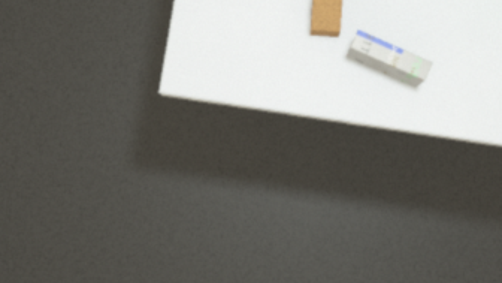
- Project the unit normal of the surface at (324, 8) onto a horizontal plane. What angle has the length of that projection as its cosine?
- 90°
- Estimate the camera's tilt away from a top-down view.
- 4°
